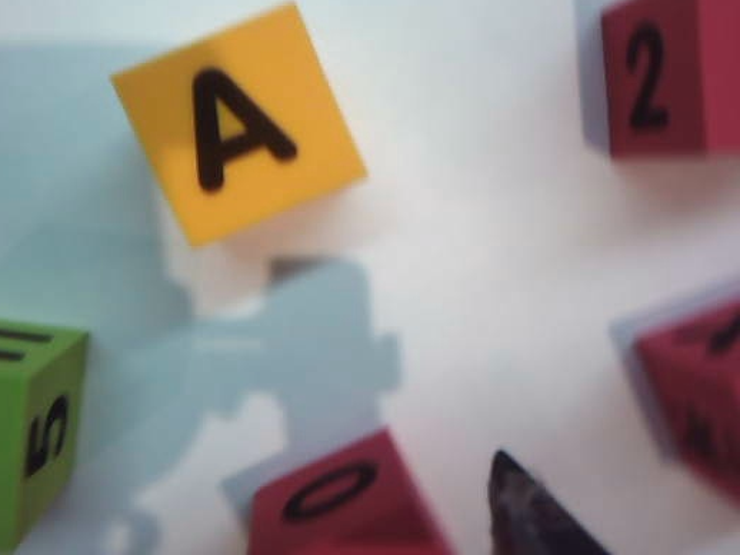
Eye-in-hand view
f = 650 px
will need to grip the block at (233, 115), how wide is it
1.9 inches.
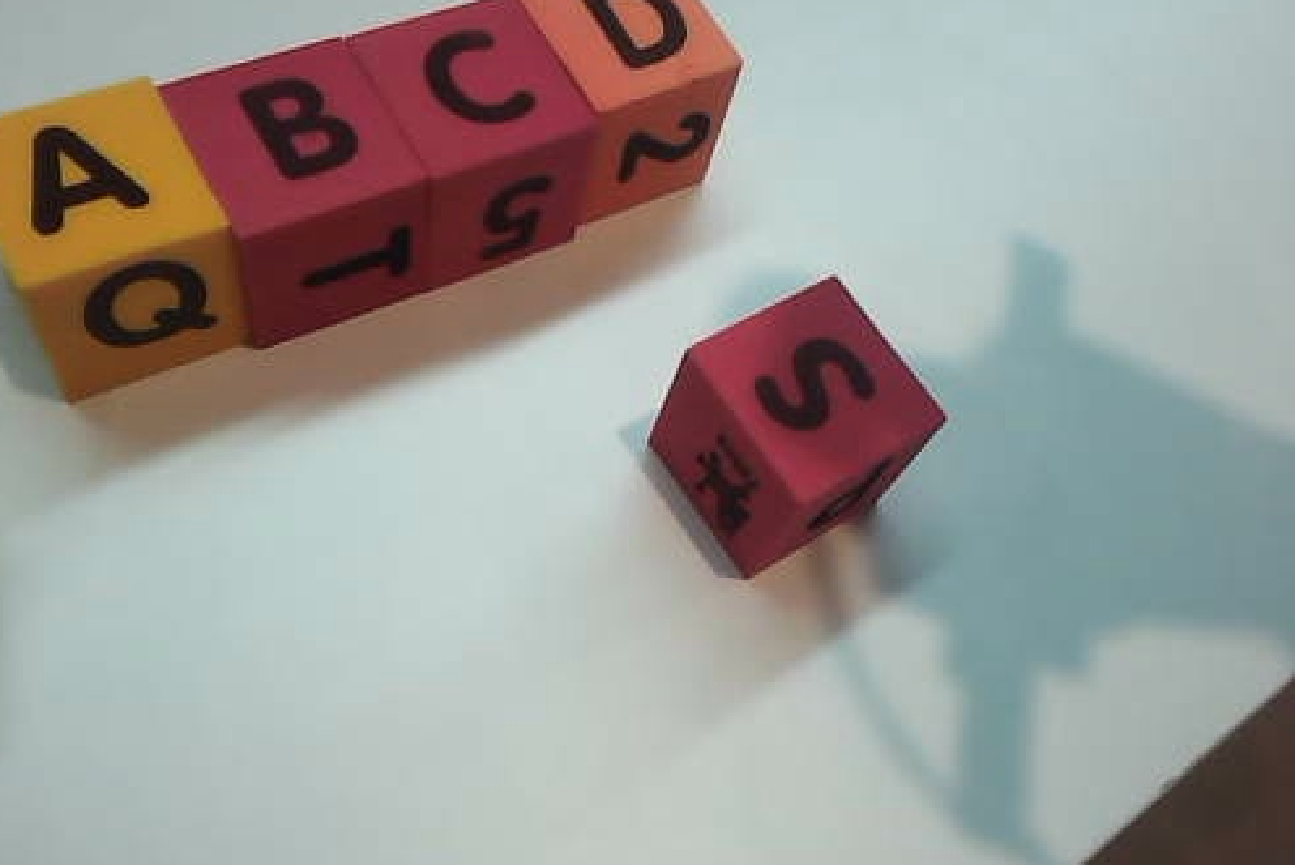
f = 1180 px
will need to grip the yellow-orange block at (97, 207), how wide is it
1.9 inches.
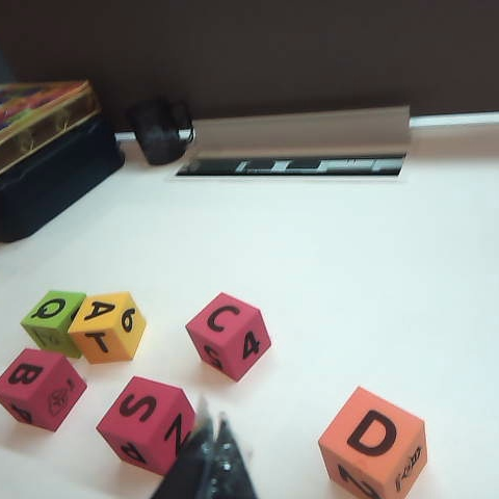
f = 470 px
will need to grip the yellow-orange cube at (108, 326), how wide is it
3.0 inches.
